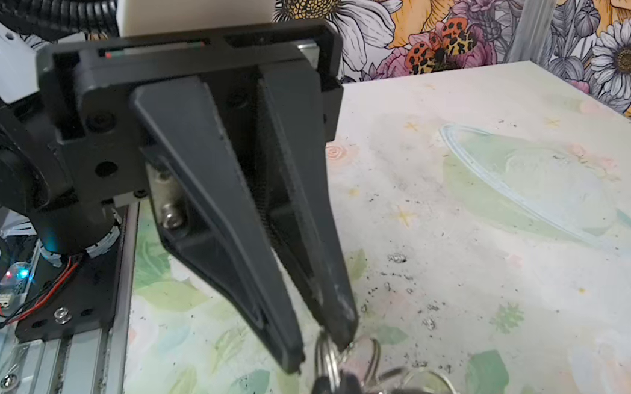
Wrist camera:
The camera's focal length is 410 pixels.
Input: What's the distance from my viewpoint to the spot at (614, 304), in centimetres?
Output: Depth: 35.8 cm.
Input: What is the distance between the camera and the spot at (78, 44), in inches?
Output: I'd say 4.9 in.
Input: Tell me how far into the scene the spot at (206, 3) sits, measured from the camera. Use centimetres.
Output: I'd estimate 12.7 cm.
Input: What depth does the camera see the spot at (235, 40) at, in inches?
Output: I'd estimate 5.4 in.
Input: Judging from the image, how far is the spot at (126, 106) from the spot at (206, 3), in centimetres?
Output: I'd say 4.0 cm.
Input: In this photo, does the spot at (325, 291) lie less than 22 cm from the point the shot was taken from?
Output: yes
